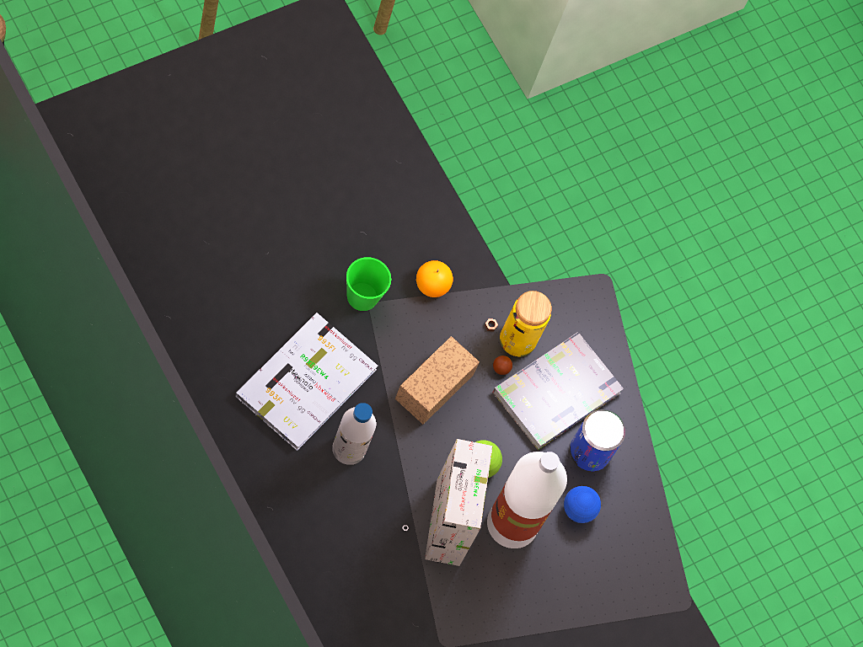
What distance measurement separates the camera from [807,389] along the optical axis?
17.191ft

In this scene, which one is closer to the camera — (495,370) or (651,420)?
(495,370)

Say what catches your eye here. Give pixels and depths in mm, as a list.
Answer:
- book [306,381]: 4345 mm
- jar [526,323]: 4320 mm

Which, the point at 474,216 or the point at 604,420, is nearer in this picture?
the point at 604,420

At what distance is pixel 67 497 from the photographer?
16.062 ft

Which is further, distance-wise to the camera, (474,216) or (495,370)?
(474,216)

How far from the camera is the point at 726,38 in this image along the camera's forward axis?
18.173 ft

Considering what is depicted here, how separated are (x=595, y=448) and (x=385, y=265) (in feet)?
1.568

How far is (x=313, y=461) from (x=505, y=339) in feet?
1.303

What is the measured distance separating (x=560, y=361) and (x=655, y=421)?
773mm

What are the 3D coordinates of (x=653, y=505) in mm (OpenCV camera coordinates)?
(379, 310, 4378)

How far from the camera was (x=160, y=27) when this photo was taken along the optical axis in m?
5.326

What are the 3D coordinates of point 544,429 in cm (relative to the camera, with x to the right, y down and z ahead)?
(19.3, 18.0, 437.5)

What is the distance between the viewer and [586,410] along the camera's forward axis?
4402 mm

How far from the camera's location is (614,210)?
5.330 metres

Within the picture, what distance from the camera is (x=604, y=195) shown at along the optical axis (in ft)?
17.519

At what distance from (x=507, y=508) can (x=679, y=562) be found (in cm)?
35.6

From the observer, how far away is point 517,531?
4.226m
